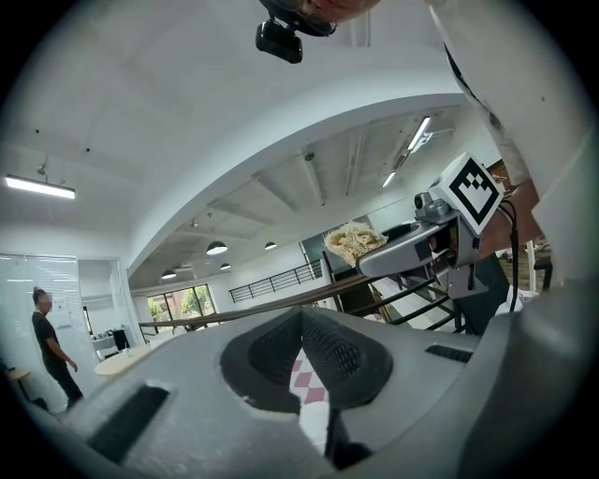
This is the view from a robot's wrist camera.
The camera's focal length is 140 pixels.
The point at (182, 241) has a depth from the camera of 4.69m.
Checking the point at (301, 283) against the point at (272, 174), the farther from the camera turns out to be the point at (301, 283).
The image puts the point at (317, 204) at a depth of 7.06m.
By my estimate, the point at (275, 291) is 7.40m from the camera.
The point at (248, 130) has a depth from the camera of 1.10m.
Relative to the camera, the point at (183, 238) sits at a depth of 4.51m.
